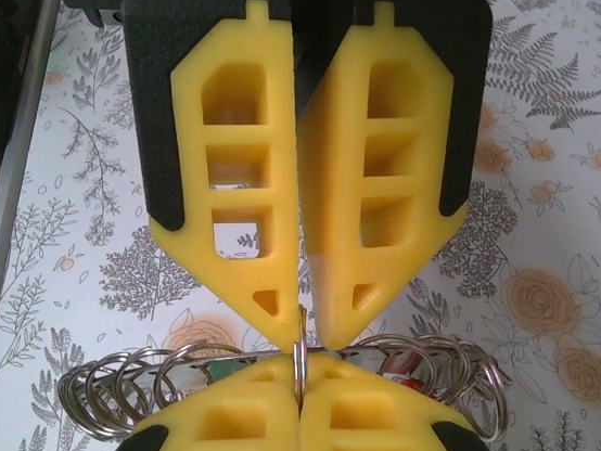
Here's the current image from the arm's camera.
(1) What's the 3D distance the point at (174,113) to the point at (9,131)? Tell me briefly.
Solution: Around 30.5 cm.
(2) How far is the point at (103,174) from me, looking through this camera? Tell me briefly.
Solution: About 28.4 cm.
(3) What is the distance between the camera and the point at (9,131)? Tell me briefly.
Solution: Close to 30.1 cm.
